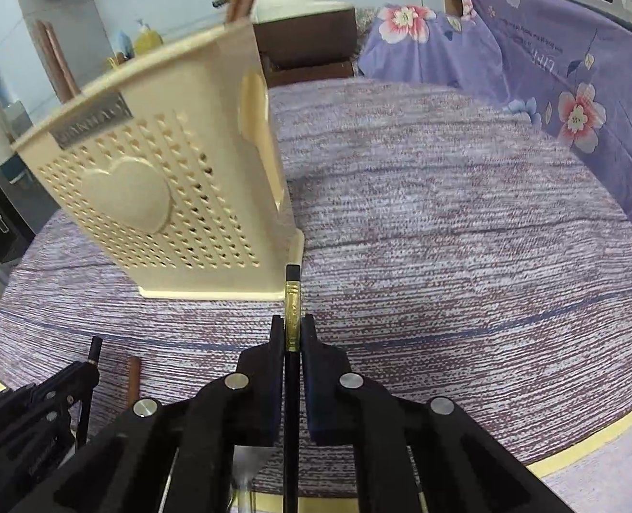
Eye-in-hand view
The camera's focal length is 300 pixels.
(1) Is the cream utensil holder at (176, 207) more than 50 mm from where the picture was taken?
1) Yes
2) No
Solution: 1
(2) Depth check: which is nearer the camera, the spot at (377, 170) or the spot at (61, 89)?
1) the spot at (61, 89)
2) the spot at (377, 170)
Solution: 1
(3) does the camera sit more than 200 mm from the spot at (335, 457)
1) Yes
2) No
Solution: 2
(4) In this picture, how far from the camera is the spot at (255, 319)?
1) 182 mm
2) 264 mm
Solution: 1
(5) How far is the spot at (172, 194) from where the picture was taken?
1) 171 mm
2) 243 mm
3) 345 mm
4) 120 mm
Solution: 4
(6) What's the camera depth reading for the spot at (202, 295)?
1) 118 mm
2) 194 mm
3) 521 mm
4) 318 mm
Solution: 2
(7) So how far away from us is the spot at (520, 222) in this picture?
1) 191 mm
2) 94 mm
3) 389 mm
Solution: 1
